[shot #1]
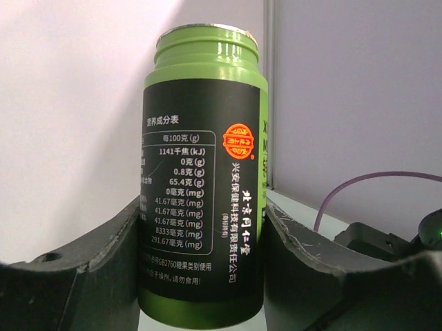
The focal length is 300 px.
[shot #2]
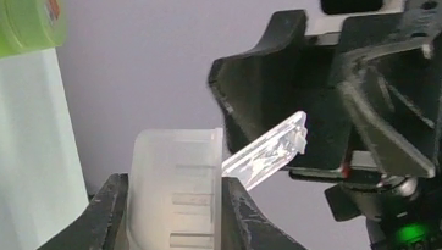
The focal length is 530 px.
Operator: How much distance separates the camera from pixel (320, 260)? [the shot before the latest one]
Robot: Somewhere near 7.3 centimeters.
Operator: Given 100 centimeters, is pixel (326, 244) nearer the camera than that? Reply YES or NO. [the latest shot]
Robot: YES
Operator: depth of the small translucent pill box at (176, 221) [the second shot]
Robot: Looks like 12.6 centimeters.
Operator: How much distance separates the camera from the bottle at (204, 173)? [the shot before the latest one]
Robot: Depth: 9.6 centimeters.
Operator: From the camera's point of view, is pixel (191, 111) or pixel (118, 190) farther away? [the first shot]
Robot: Pixel (118, 190), it's more distant.
